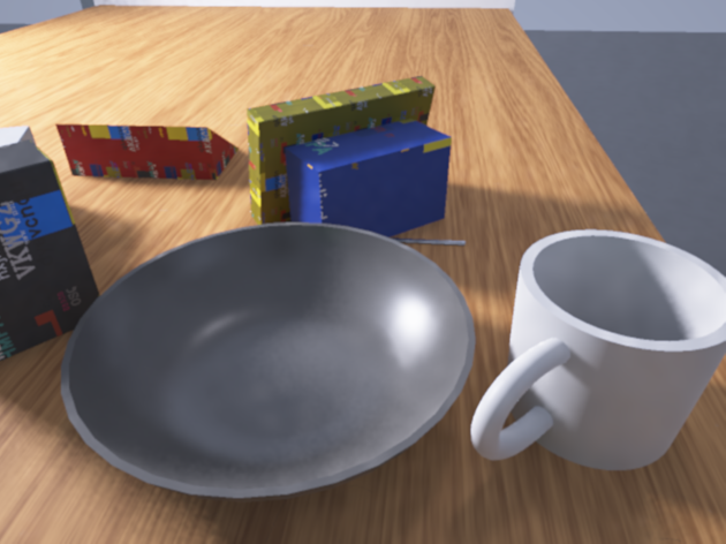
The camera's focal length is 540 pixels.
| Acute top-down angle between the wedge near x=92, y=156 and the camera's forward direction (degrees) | 85 |
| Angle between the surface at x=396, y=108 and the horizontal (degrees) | 77 |
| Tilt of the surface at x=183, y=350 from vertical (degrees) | 62 |
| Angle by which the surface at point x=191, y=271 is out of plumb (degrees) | 36 |
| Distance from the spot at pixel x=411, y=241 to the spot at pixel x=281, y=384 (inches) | 6.0 |
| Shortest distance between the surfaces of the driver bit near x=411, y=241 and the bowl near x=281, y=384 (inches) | 2.6 |
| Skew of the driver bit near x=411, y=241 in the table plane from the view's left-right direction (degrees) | 5 |
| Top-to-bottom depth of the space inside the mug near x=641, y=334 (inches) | 2.6 |
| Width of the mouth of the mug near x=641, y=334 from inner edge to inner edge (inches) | 2.8 |
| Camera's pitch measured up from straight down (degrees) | 56 |
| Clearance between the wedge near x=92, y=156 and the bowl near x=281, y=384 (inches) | 6.4 |
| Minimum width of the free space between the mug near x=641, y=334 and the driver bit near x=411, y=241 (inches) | 4.1 |
